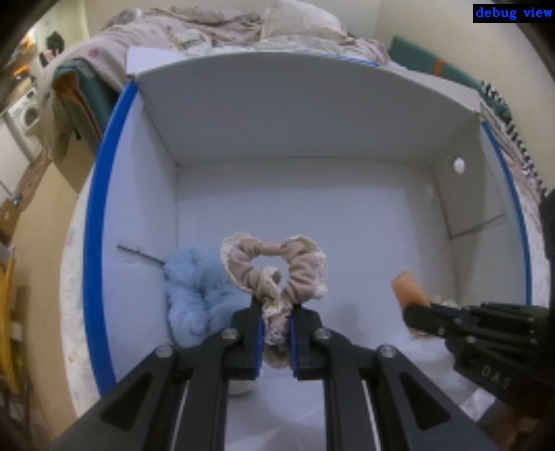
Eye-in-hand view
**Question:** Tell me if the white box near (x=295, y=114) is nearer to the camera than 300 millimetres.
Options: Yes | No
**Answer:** Yes

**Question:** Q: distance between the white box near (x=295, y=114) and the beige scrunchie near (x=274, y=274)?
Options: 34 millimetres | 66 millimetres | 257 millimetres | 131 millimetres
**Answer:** 131 millimetres

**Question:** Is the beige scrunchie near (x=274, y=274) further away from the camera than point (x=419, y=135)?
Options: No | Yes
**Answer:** No

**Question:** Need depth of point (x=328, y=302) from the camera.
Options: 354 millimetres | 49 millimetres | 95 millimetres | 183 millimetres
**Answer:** 183 millimetres

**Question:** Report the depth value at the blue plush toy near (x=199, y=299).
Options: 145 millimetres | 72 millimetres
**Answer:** 145 millimetres

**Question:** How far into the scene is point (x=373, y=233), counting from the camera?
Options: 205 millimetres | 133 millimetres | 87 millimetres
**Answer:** 205 millimetres

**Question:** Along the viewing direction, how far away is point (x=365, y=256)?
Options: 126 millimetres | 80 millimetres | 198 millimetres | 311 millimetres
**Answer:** 198 millimetres

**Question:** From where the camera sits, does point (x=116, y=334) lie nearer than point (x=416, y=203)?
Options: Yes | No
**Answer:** Yes

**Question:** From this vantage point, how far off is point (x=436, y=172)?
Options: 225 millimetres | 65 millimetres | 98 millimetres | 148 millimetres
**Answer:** 225 millimetres

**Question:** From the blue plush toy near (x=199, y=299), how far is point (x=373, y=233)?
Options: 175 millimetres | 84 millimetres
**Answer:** 175 millimetres

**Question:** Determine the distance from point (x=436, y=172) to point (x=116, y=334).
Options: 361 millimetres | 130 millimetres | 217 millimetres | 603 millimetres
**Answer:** 361 millimetres

